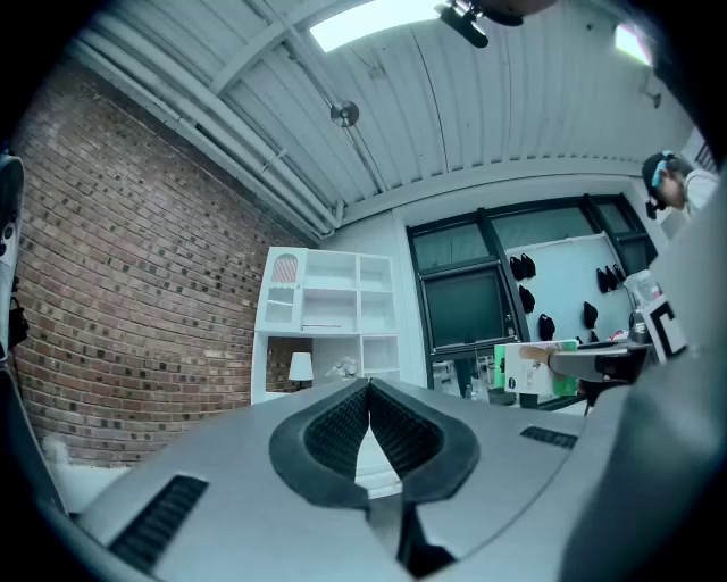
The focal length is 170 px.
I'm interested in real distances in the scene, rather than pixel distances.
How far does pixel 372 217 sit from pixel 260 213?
1.235 metres

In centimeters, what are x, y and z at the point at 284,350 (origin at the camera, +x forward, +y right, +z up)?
(145.3, -75.2, -53.8)

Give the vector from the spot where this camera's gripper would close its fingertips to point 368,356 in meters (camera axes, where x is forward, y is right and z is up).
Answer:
(1.293, 0.010, -0.489)

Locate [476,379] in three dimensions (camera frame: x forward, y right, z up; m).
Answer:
(1.365, 1.038, -0.822)

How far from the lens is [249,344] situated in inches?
45.71

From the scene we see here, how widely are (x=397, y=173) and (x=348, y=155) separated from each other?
566 millimetres

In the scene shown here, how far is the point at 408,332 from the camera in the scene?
1.387 m

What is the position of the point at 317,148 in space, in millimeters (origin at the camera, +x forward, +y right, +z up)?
(1371, -481, 1418)

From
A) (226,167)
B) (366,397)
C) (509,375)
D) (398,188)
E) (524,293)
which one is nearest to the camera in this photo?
(366,397)

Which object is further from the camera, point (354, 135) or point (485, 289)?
point (485, 289)

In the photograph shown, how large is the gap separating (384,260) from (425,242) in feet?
2.950

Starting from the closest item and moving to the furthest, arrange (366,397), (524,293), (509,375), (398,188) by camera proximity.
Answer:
1. (366,397)
2. (509,375)
3. (524,293)
4. (398,188)

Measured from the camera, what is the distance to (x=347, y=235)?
6.717ft

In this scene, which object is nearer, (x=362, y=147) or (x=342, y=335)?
(x=342, y=335)

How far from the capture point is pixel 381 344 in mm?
1400

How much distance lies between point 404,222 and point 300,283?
146.0 cm

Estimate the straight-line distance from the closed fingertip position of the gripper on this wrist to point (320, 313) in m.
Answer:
1.334

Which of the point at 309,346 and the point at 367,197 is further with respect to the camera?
the point at 367,197

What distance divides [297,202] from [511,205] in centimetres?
240.9

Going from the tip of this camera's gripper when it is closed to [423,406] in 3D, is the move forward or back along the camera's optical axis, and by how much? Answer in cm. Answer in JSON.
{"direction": "back", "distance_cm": 3.8}

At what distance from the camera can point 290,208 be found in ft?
5.281

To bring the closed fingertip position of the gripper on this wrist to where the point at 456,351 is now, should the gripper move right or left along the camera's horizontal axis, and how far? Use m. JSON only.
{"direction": "right", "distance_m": 0.807}

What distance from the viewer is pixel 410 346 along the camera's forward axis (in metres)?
1.342

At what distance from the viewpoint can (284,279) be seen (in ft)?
3.828

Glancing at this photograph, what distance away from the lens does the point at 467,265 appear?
1.590 meters

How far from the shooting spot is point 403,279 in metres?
1.561

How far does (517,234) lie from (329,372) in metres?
2.314
